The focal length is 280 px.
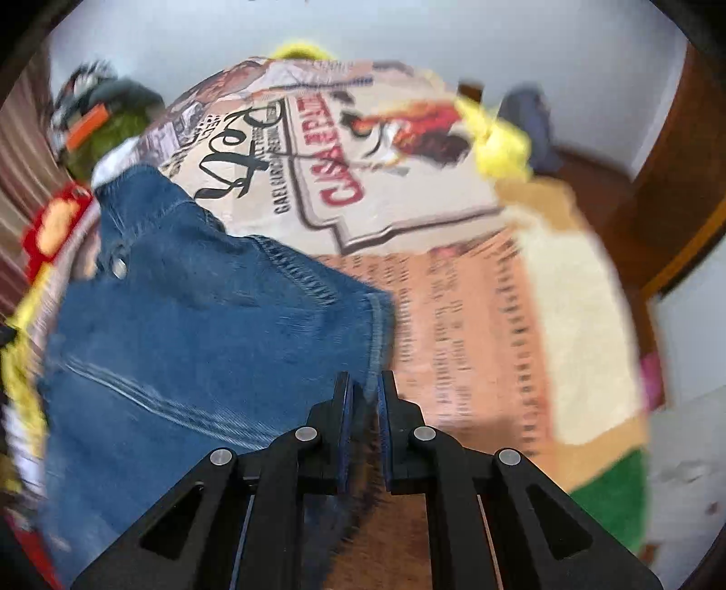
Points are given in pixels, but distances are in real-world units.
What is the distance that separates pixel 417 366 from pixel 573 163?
71.23 inches

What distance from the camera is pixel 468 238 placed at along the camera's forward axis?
0.672 ft

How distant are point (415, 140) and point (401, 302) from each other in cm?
21.7

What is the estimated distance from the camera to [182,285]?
171 millimetres

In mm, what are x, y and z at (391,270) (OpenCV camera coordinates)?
(18, -25, 195)

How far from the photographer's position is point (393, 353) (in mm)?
170

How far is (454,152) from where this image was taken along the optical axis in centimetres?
27.5

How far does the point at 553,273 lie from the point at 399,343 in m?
0.139

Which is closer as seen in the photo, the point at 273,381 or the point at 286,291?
the point at 273,381

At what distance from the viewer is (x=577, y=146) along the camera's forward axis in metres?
1.113

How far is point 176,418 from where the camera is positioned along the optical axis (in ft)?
0.394

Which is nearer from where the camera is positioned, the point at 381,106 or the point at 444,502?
the point at 444,502

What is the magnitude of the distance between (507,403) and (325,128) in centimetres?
32.5

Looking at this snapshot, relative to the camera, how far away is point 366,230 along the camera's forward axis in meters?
0.213

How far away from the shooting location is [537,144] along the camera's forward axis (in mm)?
942

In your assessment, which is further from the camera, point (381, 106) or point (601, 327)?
point (381, 106)

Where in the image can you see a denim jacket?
(190,327)

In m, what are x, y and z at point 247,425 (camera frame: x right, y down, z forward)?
(-0.061, 0.061, 0.124)
